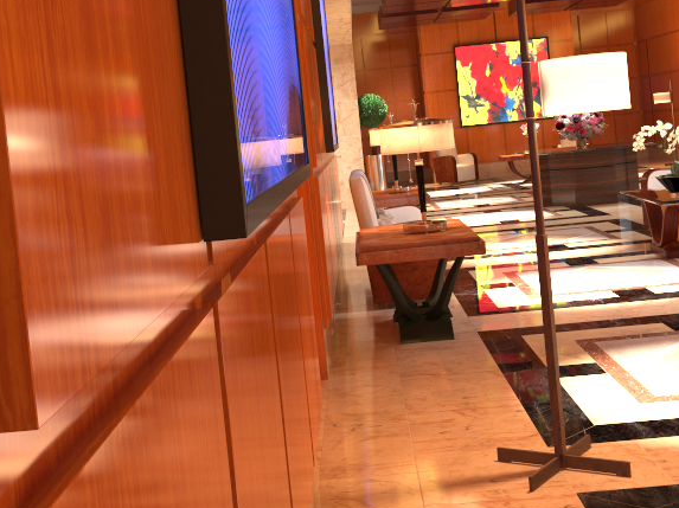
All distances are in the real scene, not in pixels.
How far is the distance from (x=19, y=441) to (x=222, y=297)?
82cm

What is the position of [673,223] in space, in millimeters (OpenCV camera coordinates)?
(2669, -250, 8436)

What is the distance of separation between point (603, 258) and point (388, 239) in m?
3.27

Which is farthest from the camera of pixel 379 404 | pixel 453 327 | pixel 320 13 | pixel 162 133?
pixel 320 13

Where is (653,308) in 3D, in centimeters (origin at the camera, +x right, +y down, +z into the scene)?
(192, 33, 650)

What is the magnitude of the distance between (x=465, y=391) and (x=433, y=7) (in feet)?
46.1

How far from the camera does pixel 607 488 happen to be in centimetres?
355

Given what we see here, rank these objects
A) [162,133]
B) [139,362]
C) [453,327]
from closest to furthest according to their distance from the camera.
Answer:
[139,362] → [162,133] → [453,327]

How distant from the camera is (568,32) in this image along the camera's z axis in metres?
21.9

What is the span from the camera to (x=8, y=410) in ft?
2.12

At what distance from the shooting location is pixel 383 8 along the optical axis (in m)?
17.7

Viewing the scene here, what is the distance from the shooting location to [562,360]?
5.38 metres

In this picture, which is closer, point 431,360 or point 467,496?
point 467,496

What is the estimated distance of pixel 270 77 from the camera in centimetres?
209

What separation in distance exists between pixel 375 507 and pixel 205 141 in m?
2.47

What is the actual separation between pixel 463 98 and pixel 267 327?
2044cm

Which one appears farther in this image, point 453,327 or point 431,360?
point 453,327

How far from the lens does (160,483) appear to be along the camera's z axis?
0.99 m

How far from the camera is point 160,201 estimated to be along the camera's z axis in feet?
3.59

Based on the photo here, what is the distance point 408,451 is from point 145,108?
3.25 meters

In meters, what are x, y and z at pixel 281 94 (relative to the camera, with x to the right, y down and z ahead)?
(-0.13, -0.36, 2.37)

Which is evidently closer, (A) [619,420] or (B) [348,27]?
(A) [619,420]

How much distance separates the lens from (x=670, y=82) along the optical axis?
2024cm
